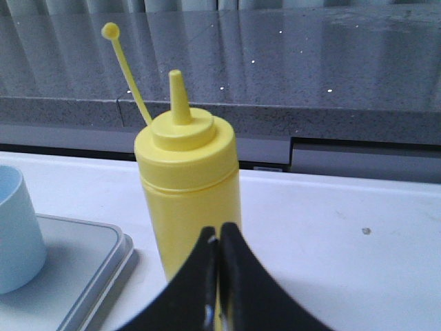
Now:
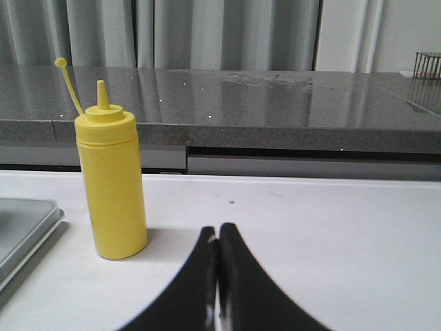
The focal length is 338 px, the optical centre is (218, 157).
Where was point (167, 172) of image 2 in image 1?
[263, 167]
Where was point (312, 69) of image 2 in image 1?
out of view
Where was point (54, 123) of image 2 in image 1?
[119, 104]
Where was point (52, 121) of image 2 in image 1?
[117, 101]
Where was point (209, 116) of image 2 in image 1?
[329, 90]
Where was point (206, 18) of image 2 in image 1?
out of view
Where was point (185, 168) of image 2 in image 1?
[288, 163]
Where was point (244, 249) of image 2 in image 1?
on the gripper
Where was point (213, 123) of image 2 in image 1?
[338, 102]
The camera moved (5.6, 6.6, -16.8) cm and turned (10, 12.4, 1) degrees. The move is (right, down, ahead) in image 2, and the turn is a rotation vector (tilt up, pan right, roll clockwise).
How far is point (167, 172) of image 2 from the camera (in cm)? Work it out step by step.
In image 1: (263, 167)
Lens distortion: small
Without the rotation = (263, 167) rotated by (-10, -12.4, -1) degrees = (190, 227)
Shift in y = 227 − 172 = 55 px
Pixels from centre = 227 − 157 = 70 px
Depth = (focal length × move down − pixels from centre × move ahead) ÷ shift = (338 × 6.6 − 70 × (-16.8)) ÷ 55 = (2230.8 − (-1176)) ÷ 55 = 3406.8 ÷ 55 = 61.9 cm
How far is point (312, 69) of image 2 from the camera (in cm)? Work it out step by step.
In image 1: out of view, so can't triangulate
Estimated depth ≈ 114.6 cm
